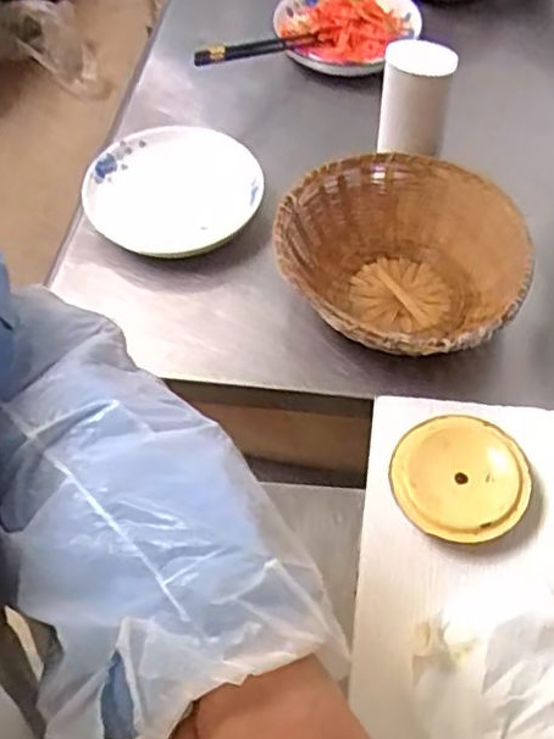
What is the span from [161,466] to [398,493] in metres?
0.326

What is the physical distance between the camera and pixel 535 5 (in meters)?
1.057

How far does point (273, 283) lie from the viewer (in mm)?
763

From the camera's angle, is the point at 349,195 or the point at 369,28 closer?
the point at 349,195

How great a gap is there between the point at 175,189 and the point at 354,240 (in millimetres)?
206

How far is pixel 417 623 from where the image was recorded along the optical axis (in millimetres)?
522

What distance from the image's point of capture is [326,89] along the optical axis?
950 mm

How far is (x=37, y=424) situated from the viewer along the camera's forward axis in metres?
0.306

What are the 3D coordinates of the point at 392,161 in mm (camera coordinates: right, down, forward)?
(123, -217, 778)

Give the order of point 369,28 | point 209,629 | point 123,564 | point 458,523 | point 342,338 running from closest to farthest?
point 209,629 → point 123,564 → point 458,523 → point 342,338 → point 369,28

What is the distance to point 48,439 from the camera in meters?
0.304

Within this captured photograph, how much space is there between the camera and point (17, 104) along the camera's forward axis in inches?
87.38

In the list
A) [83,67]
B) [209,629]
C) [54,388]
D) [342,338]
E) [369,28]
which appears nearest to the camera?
[209,629]

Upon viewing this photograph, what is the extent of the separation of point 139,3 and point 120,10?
7.0 centimetres

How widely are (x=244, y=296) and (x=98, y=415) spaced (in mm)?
461

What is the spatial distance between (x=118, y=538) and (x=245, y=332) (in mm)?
481

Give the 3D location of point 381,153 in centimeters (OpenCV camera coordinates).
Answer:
(11.1, -22.5, 77.8)

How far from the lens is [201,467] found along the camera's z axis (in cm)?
29.7

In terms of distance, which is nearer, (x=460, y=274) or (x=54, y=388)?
(x=54, y=388)

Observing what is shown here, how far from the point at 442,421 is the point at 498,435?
4.9cm

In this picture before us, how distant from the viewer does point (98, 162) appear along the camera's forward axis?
82.5 centimetres

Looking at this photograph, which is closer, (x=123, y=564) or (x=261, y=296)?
(x=123, y=564)

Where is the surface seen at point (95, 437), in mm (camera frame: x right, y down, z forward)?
(-72, 28, 306)
